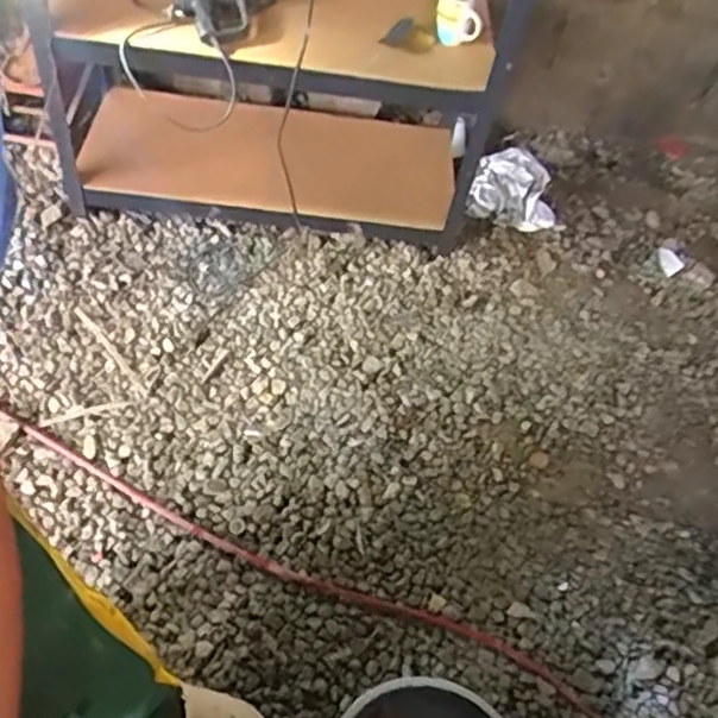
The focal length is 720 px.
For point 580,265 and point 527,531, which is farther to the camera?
point 580,265

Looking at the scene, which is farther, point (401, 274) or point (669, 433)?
point (401, 274)

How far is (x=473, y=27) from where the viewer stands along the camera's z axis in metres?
1.510

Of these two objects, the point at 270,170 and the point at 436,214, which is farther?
the point at 436,214

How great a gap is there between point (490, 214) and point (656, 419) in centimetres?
64.5

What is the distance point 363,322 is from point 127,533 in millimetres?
682

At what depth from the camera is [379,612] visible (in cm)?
126.7

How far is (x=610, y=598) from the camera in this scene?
4.258 feet

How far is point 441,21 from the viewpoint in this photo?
1.533 m

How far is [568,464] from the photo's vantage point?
1456 millimetres

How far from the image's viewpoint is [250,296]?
1.661 metres

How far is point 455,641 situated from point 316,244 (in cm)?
97.1

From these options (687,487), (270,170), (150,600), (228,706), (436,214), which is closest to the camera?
(228,706)

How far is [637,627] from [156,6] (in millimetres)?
1519

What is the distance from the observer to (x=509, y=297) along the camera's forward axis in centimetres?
172.1

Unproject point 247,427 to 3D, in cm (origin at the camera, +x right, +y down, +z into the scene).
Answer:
(-22.4, 13.8, 145.2)

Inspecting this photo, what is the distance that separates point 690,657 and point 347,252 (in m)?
1.120

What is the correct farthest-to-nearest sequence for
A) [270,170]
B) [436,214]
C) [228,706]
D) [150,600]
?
1. [436,214]
2. [270,170]
3. [150,600]
4. [228,706]

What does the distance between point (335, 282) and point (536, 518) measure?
0.709 meters

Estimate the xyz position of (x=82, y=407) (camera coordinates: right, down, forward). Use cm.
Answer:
(-55.4, 9.7, 144.6)

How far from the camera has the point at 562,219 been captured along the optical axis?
1854 millimetres

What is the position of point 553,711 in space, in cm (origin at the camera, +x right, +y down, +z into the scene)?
(32.0, 58.0, 118.7)

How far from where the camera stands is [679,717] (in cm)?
119.6
